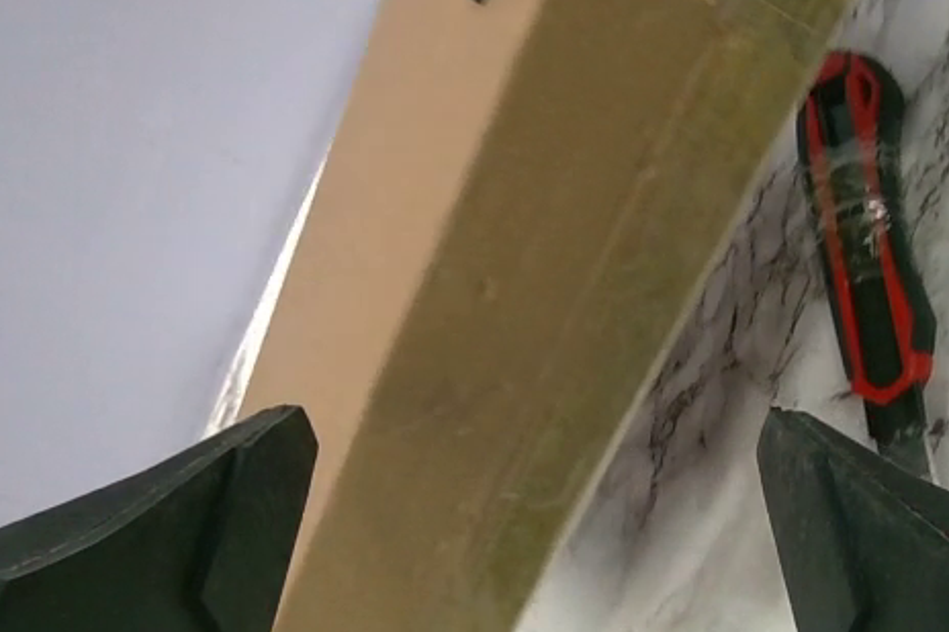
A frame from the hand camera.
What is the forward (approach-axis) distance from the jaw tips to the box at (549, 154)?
4.8 cm
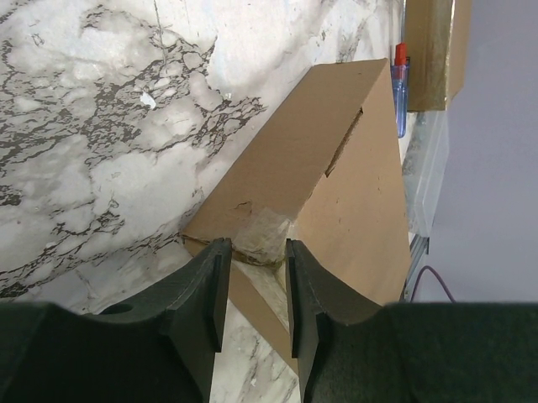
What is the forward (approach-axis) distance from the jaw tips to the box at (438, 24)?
36.2 cm
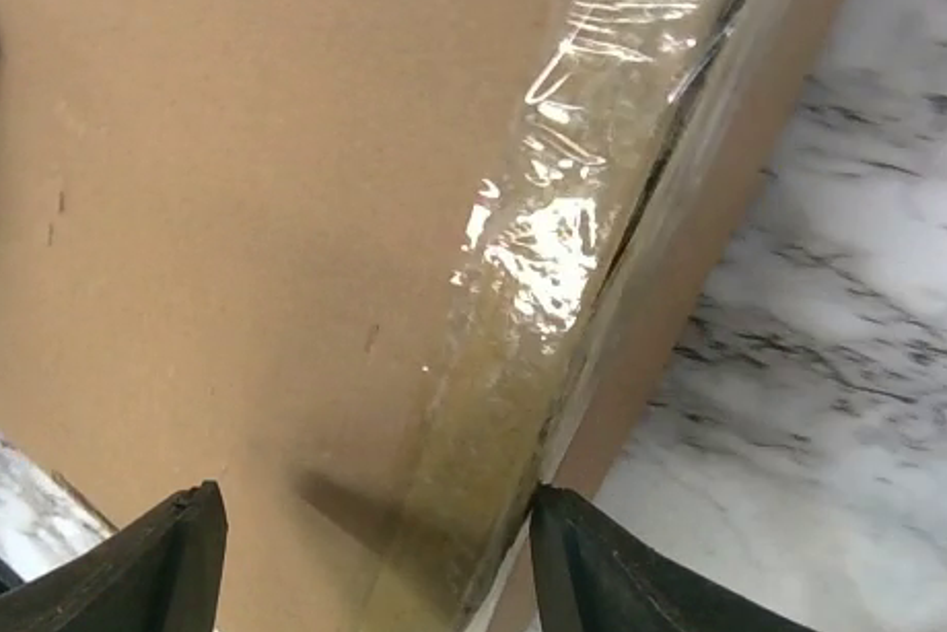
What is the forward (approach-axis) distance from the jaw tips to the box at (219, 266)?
4.1 cm
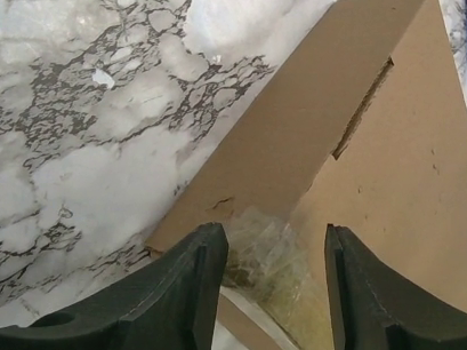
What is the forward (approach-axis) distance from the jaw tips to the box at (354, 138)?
4.7 cm
